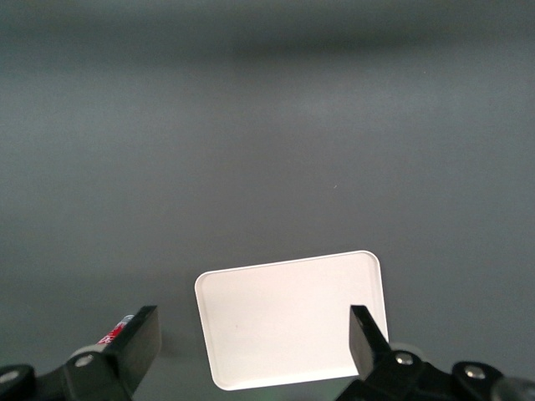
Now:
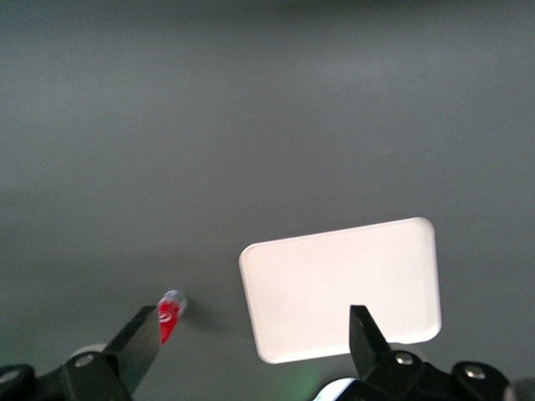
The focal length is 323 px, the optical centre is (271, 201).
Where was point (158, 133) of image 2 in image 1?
[121, 166]
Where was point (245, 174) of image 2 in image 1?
[200, 205]
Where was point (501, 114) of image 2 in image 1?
[442, 153]
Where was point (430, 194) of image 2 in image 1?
[377, 227]
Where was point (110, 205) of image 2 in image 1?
[76, 232]
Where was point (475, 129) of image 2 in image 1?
[418, 166]
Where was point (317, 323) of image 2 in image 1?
[270, 351]
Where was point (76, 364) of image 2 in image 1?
on the gripper
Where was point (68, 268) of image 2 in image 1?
[36, 290]
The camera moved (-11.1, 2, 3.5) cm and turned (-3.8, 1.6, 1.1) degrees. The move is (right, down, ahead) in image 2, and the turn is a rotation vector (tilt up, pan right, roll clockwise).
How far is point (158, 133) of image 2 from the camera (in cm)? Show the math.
Same point in image 1: (121, 166)
Lens distortion: small
Without the rotation = (121, 166) rotated by (3.8, -1.6, -1.1) degrees = (108, 147)
Disparity in x = 108 - 158 = -50 px
Pixels from centre = 108 - 271 = -163 px
Depth = (focal length × move right - pixels from centre × move ahead) / disparity = (323 × (-11.1) - (-163) × 3.5) / (-50) = (-3585.3 - (-570.5)) / (-50) = -3014.8 / (-50) = 60.3 cm
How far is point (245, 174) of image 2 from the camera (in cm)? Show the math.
Same point in image 1: (200, 205)
Lens distortion: small
Without the rotation = (200, 205) rotated by (3.8, -1.6, -1.1) degrees = (190, 185)
Disparity in x = 190 - 245 = -55 px
Pixels from centre = 190 - 271 = -81 px
Depth = (focal length × move right - pixels from centre × move ahead) / disparity = (323 × (-11.1) - (-81) × 3.5) / (-55) = (-3585.3 - (-283.5)) / (-55) = -3301.8 / (-55) = 60.0 cm
